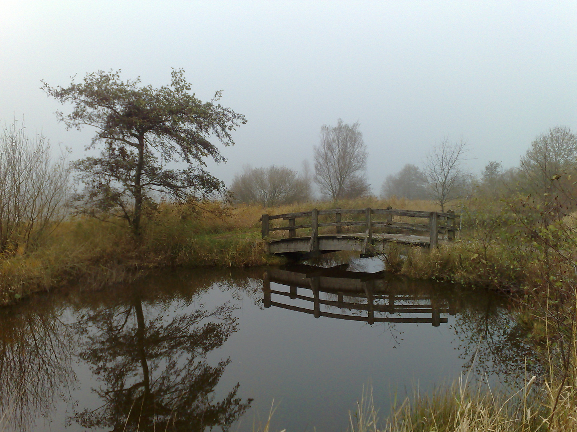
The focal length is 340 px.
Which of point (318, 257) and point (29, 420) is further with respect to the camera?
point (318, 257)

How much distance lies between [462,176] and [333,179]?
10490 mm

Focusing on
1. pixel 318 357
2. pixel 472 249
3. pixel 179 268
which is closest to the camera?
pixel 318 357

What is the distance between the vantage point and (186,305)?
26.6 ft

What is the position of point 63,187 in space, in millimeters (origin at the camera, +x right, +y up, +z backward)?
(-6998, 904, -10586)

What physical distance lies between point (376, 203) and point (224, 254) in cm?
1381

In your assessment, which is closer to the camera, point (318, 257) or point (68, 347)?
point (68, 347)

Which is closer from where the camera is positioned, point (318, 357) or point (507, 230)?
point (318, 357)

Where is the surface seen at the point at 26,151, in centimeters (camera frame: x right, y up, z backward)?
(-756, 188, -983)

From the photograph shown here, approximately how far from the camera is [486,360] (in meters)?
4.98

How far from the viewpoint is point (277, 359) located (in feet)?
17.7

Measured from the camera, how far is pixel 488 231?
289 inches

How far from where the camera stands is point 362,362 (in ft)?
17.2

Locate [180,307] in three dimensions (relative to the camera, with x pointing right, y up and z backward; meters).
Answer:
(-2.55, -2.14, -8.00)

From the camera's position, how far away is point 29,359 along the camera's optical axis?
17.9 ft

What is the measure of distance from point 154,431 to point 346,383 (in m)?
2.43

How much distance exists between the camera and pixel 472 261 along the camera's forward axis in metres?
7.93

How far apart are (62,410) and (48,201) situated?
26.9 ft

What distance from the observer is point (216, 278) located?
10.5m

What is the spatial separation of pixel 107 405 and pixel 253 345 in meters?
2.38

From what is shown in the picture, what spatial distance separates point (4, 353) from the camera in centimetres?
555

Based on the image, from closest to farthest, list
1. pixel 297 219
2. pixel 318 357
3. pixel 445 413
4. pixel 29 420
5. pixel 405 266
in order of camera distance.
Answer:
pixel 445 413 → pixel 29 420 → pixel 318 357 → pixel 405 266 → pixel 297 219

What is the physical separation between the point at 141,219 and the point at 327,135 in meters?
20.7
